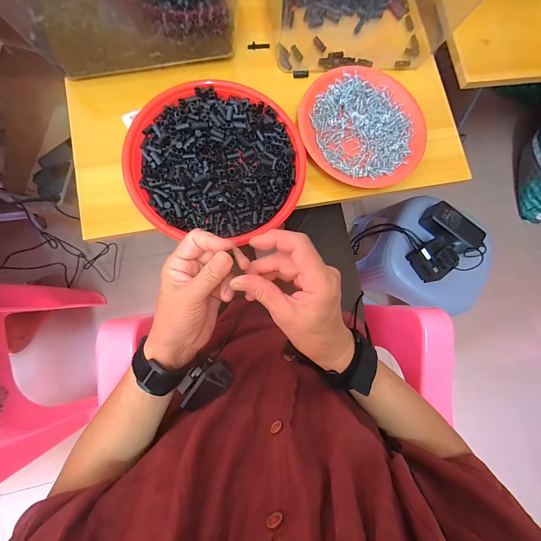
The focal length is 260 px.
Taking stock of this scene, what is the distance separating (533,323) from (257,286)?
1366 mm

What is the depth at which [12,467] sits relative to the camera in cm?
50.2

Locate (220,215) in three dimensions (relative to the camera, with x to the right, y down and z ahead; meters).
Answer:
(-0.067, -0.075, 0.348)

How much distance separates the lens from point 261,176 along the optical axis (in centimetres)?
35.4

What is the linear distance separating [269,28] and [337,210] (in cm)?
31.5

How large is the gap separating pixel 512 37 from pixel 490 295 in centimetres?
96.9

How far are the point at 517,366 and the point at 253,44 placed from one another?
1.450m

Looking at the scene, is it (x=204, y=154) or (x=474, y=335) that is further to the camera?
(x=474, y=335)

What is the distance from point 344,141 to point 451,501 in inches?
17.15

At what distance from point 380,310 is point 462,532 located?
0.330 m

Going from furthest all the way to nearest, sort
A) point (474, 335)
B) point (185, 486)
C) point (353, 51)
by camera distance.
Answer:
point (474, 335)
point (353, 51)
point (185, 486)

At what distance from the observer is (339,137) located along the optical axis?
39.6 cm

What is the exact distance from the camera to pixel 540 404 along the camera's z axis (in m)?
1.008

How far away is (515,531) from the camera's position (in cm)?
18.8

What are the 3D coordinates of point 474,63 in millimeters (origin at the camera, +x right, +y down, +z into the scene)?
(785, -796, 985)

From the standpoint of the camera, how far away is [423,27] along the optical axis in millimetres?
439

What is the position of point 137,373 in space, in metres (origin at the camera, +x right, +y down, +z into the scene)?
(-0.127, 0.098, 0.245)

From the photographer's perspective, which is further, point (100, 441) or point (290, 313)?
point (100, 441)

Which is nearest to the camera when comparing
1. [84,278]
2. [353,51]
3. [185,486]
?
[185,486]

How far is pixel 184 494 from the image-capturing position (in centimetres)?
18.9

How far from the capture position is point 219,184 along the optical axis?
35.1 centimetres

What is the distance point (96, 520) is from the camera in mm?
203

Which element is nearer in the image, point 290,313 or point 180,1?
point 290,313
